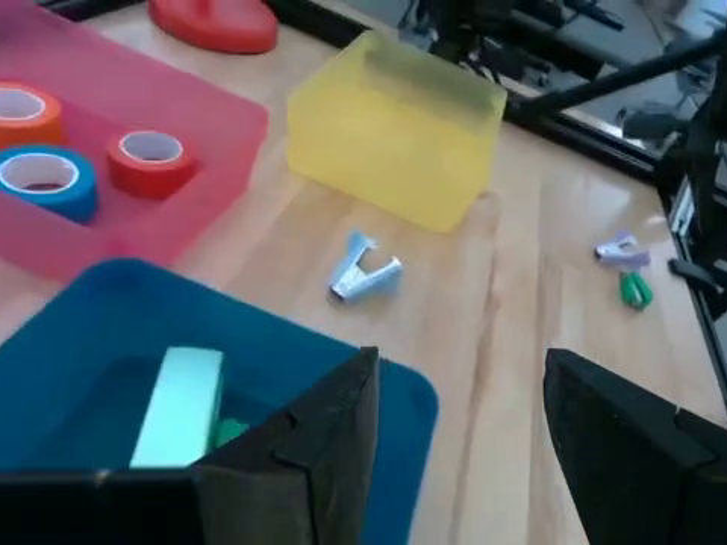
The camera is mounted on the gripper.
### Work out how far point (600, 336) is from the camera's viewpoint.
Roughly 42.0 centimeters.

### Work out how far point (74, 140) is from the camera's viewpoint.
Roughly 41.7 centimeters.

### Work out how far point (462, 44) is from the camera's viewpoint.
Roughly 68.3 centimeters.

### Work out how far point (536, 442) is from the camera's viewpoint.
Roughly 32.5 centimeters.

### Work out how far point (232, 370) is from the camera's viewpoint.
Roughly 28.8 centimeters.

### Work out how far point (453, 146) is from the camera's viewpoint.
Roughly 58.5 centimeters.

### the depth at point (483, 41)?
68.7 centimeters or so.

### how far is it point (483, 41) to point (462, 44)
Looks like 3.3 centimeters.

